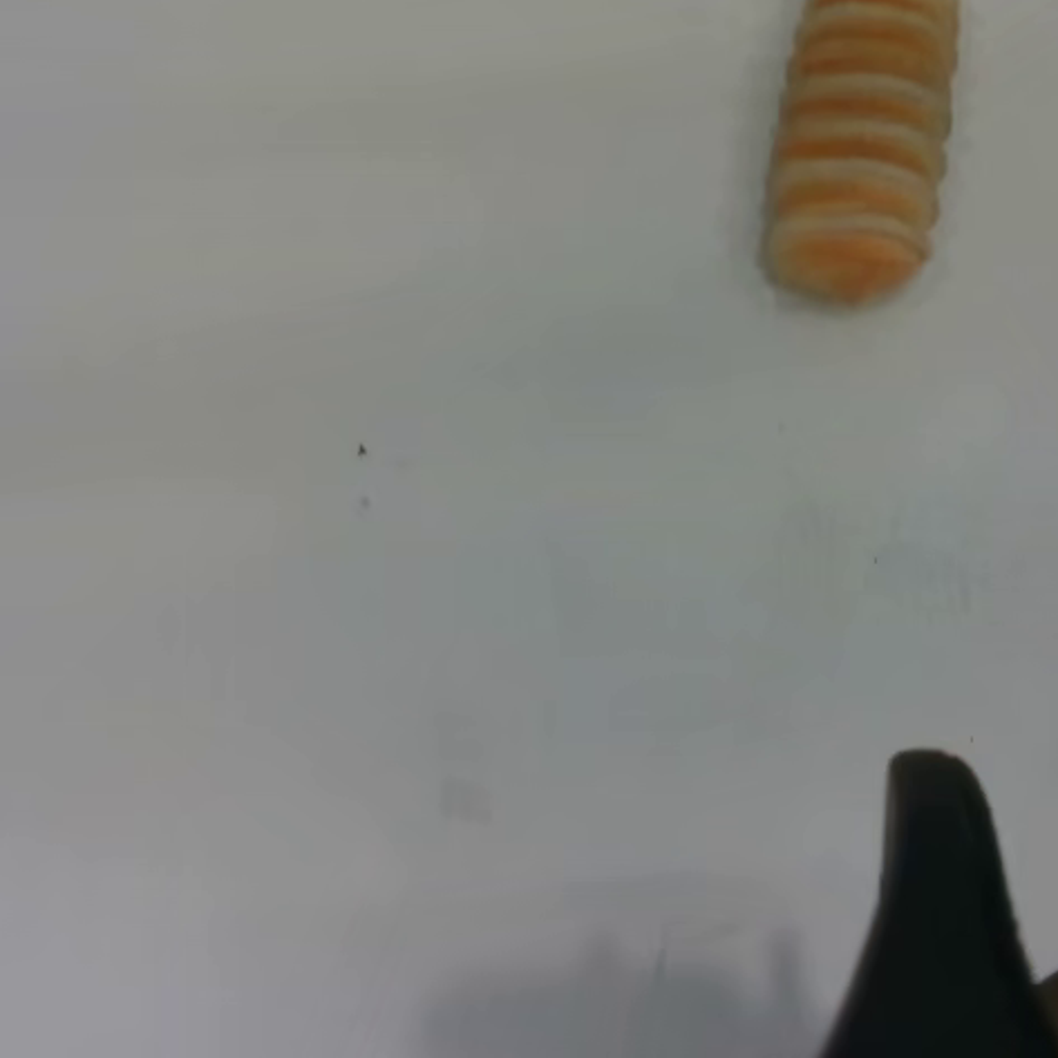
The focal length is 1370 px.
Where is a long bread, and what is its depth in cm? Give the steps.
Location: (864, 142)
Edge pixels: (777, 129), (945, 151)
Size in the image = √((945 - 777)² + (151 - 129)²) = 169 px
True size ≈ 6.3 cm
Distance = focal length × true size / size in the image = 1370 × 6.3 / 169 = 51.1 cm
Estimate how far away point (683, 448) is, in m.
0.512
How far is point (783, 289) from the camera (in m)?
0.531
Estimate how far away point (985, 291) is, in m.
0.532
